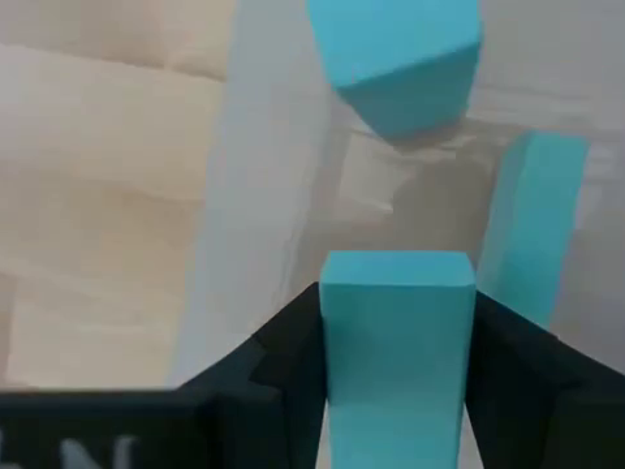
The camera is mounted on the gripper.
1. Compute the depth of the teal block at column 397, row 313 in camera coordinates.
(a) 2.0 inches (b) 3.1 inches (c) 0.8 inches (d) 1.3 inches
(b) 3.1 inches
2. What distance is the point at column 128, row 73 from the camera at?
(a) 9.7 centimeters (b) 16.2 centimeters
(b) 16.2 centimeters
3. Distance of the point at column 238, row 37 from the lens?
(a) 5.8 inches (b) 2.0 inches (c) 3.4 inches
(a) 5.8 inches
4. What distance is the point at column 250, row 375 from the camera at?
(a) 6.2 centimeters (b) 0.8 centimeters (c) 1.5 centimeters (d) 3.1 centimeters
(a) 6.2 centimeters
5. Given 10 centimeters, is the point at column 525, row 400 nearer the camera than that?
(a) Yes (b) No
(a) Yes
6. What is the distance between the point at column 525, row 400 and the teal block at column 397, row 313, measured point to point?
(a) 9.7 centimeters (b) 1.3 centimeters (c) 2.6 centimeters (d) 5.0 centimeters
(c) 2.6 centimeters
